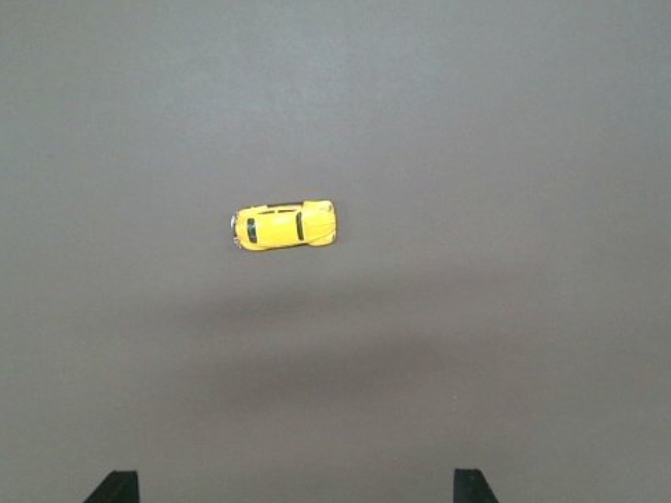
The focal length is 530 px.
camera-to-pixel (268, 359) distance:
0.606 metres
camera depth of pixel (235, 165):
0.567 metres
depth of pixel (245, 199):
0.574 metres
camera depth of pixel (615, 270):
0.606 metres
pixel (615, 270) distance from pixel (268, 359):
0.408 metres
